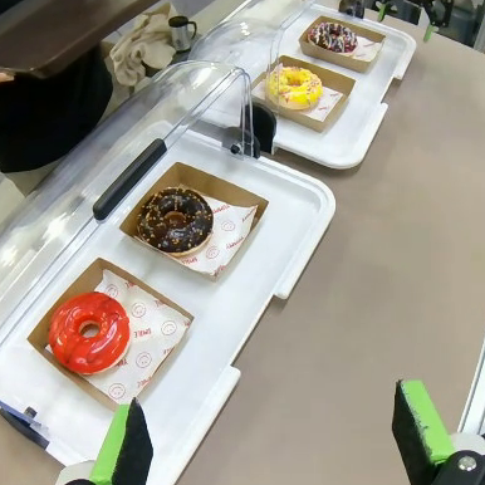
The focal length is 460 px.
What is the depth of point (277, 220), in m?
0.61
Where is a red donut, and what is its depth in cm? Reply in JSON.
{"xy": [83, 353], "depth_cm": 45.5}
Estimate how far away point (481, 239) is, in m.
0.66
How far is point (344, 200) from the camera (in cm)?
66.4
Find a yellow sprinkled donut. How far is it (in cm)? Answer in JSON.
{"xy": [295, 87], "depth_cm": 69.7}
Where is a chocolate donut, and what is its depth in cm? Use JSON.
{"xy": [175, 221], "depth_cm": 56.3}
